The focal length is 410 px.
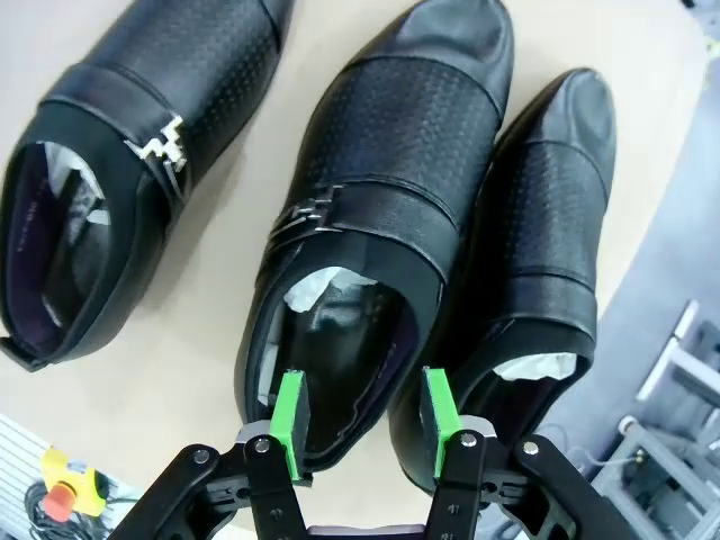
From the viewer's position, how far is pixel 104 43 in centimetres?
13.4

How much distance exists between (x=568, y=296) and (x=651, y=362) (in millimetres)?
1885

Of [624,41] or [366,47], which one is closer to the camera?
[366,47]

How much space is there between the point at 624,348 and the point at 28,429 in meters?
1.869

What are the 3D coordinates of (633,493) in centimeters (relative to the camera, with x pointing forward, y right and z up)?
(145.9, 132.3, -103.2)

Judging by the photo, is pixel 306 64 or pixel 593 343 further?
pixel 306 64

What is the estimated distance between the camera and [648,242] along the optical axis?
132.4cm

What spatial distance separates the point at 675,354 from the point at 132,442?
2128 mm

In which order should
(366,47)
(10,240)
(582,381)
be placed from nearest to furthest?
(10,240) < (366,47) < (582,381)

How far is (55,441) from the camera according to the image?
260 millimetres

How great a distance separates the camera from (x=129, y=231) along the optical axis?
0.492ft

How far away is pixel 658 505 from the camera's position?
1332mm

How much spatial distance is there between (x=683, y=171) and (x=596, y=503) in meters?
1.798

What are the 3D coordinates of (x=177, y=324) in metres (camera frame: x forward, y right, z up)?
(0.243, -0.117, -0.029)

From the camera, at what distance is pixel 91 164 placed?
0.125 meters

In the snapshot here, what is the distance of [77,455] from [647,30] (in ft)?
1.906

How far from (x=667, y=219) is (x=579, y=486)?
173.5 cm

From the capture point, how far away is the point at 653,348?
1499 mm

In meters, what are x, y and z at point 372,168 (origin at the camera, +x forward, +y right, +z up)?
(0.162, 0.005, 0.045)

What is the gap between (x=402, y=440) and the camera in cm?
22.5

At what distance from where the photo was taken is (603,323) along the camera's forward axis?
1.401m

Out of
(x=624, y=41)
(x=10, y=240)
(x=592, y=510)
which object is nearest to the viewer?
(x=592, y=510)

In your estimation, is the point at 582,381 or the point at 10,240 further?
the point at 582,381
